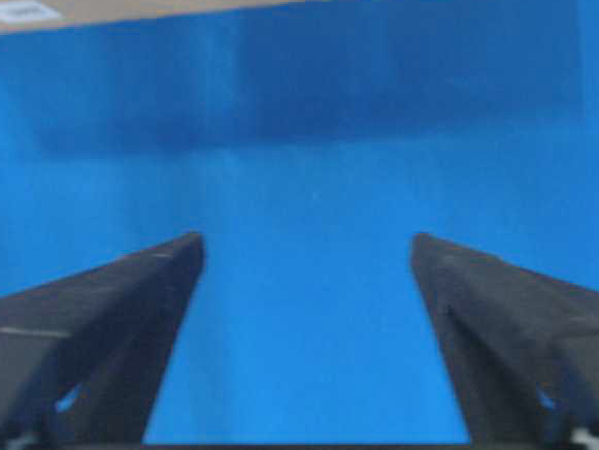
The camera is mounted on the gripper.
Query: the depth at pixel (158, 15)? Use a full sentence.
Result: The distance from the camera to pixel (158, 15) is 9.8 in.
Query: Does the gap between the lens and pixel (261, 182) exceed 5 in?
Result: yes
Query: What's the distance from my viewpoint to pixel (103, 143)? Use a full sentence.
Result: Along the camera's viewing axis, pixel (103, 143) is 10.1 in out.
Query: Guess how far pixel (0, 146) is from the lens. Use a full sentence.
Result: The distance between the lens and pixel (0, 146) is 10.1 in.
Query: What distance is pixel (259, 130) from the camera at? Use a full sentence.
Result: Along the camera's viewing axis, pixel (259, 130) is 10.1 in out.
